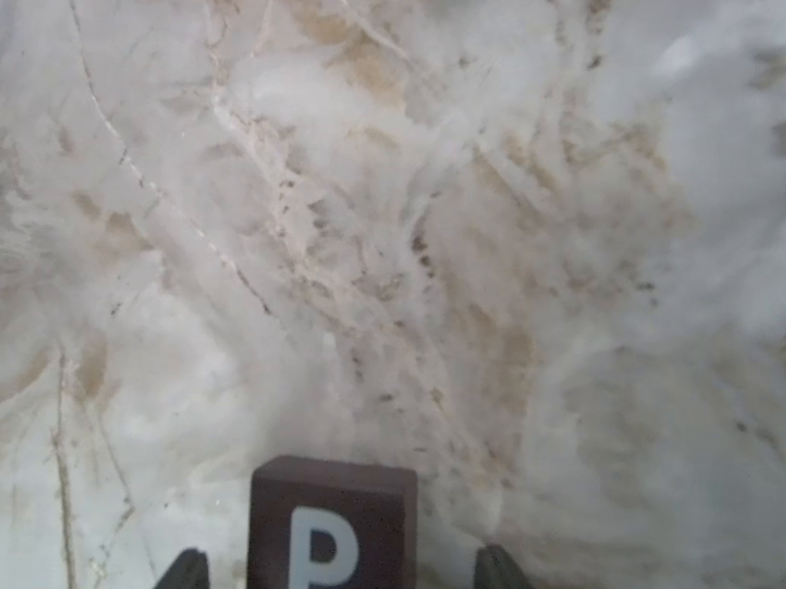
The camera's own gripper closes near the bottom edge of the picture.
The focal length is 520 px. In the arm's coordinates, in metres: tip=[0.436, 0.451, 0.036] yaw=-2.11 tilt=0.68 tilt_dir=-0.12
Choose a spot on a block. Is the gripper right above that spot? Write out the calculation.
Block: pixel (330, 558)
Spot straight below the gripper: (346, 577)
Error right in the image ~ -0.002 m
Error up in the image ~ 0.003 m
Image right, in the arm's axes = (cos(yaw), sin(yaw)) = (cos(-2.11), sin(-2.11)) = (-0.513, -0.858)
Image up, in the arm's axes = (-sin(yaw), cos(yaw)) = (0.858, -0.513)
Move = error right * image right + error up * image up = -0.002 * (-0.513, -0.858) + 0.003 * (0.858, -0.513) = (0.004, 0.000) m
New position = tip + move = (0.436, 0.451) + (0.004, 0.000) = (0.440, 0.451) m
Distance to move = sqrt(0.004**2 + 0.000**2) = 0.004 m
Lined up (within 0.02 m)? 0.004 < 0.02, so yes
